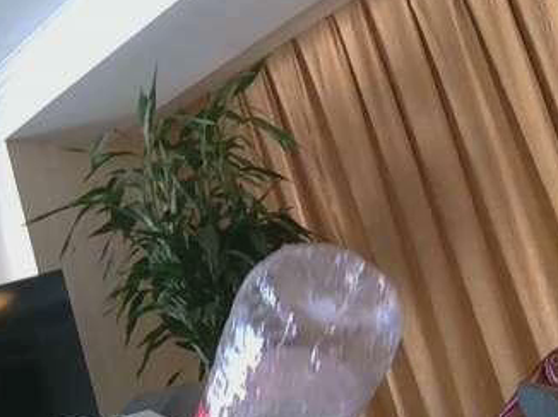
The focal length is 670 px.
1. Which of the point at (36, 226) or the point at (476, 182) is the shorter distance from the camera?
The point at (476, 182)
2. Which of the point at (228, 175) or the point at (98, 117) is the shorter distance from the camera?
The point at (228, 175)
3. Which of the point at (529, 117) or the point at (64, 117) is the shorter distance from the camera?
The point at (529, 117)
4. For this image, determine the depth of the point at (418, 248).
Roughly 2.55 m
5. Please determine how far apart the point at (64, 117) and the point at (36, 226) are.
Roughly 0.46 m
